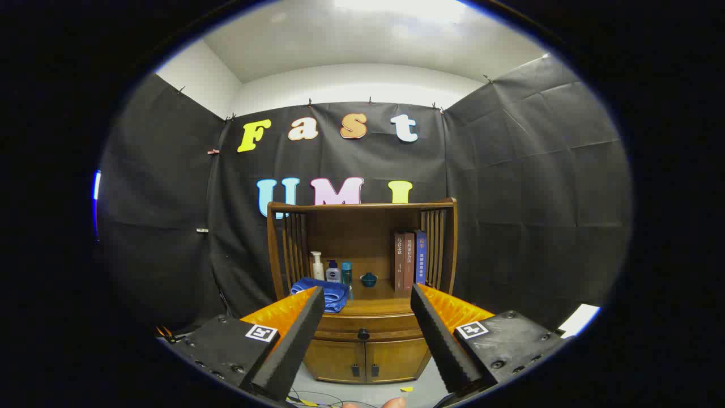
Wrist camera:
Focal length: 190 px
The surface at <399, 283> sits 67 cm from the camera.
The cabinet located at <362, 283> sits 77 cm from the camera.
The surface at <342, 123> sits 129 cm from the camera.
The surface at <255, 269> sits 110 cm from the camera.
